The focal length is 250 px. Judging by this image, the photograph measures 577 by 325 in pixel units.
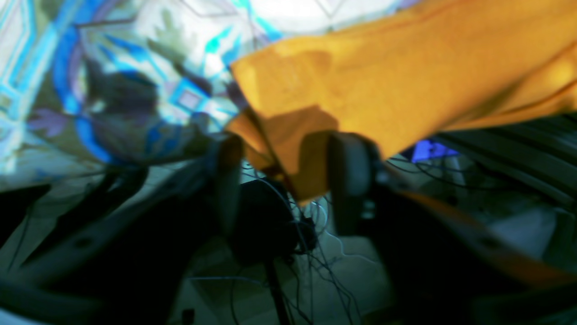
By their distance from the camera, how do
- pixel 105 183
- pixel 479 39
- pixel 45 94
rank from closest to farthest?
pixel 45 94
pixel 479 39
pixel 105 183

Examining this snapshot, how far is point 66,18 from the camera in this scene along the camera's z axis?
81mm

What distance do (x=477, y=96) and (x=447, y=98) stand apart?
0.020 m

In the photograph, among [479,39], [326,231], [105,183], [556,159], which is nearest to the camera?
[479,39]

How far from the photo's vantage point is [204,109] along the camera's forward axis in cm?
10.4

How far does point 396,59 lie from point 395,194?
0.239ft

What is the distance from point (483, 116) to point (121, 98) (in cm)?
18.5

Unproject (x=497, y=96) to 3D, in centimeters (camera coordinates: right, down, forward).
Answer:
(11.7, -3.9, 13.9)

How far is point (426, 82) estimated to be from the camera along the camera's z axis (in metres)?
0.124

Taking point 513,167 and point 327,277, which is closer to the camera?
point 513,167

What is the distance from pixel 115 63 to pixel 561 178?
0.371m

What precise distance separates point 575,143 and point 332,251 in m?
1.190

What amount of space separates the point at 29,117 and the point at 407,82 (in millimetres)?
164

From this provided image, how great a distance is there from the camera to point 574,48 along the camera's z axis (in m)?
0.131

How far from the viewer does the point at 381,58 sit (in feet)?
0.373

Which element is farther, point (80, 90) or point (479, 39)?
point (479, 39)

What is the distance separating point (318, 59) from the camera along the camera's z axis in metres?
0.106

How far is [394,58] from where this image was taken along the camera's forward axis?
0.377 feet

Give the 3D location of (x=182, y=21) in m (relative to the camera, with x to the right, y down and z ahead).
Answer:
(-0.040, -0.052, 0.089)

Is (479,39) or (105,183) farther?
(105,183)

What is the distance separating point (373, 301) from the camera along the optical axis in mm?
1581

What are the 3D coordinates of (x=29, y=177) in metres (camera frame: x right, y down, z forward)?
(-0.114, 0.006, 0.104)

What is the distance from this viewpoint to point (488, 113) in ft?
0.467
